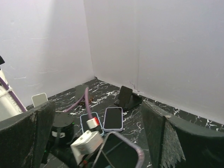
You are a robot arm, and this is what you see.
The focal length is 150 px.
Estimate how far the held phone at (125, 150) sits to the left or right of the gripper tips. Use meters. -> right by 0.040 metres
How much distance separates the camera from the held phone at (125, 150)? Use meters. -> about 0.249 metres
